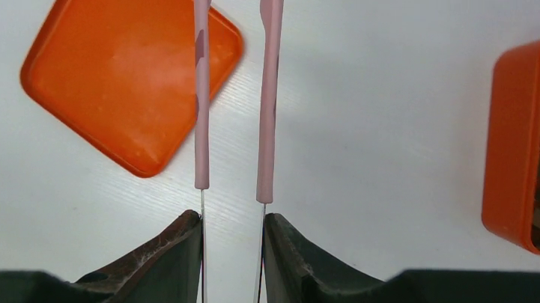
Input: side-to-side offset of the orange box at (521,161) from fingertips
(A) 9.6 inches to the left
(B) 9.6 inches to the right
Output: (B)
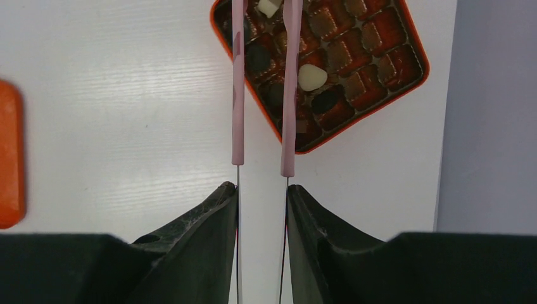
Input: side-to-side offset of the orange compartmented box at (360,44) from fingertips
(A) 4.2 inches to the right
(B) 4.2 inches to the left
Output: (A)
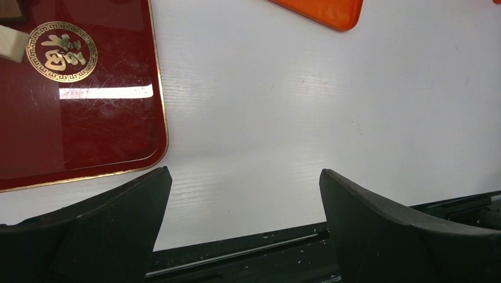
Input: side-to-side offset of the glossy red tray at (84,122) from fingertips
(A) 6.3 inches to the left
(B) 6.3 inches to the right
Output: (A)
